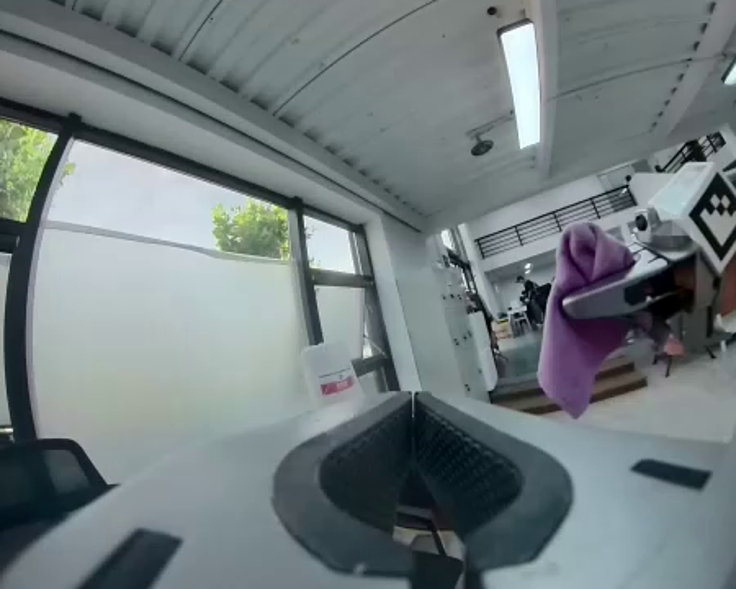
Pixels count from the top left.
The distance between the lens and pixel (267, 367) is 5.3 feet.
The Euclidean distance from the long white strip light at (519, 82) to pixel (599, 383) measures 10.8 feet.
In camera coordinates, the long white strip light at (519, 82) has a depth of 3.3 feet.
